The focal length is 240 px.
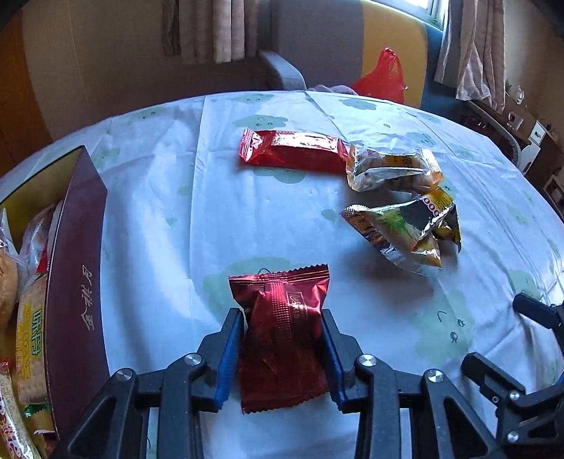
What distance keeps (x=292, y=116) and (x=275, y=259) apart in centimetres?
22.3

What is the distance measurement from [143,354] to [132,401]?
58 millimetres

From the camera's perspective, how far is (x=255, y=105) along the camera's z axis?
30.7 cm

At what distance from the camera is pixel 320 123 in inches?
11.06

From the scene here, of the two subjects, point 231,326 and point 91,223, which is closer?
point 231,326

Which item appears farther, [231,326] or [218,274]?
[218,274]

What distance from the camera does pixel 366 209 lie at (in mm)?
146

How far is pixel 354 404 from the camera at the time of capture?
59 millimetres

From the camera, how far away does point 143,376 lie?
6.3 cm

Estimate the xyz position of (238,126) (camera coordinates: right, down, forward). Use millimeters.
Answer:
(-51, -125, 262)

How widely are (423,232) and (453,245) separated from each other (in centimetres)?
7.1

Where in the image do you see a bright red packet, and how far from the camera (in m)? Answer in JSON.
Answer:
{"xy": [293, 152], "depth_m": 0.213}

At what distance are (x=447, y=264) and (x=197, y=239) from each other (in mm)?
191

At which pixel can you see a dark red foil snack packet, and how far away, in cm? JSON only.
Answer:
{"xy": [283, 338], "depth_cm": 9.8}

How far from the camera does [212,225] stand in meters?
0.160

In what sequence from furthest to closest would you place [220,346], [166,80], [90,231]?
[166,80], [90,231], [220,346]

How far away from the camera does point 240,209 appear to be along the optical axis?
174mm

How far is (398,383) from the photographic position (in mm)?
63

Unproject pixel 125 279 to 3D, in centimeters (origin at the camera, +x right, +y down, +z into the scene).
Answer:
(-10.1, 3.0, 12.5)

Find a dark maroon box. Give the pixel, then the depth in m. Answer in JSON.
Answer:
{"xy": [77, 276], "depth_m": 0.094}
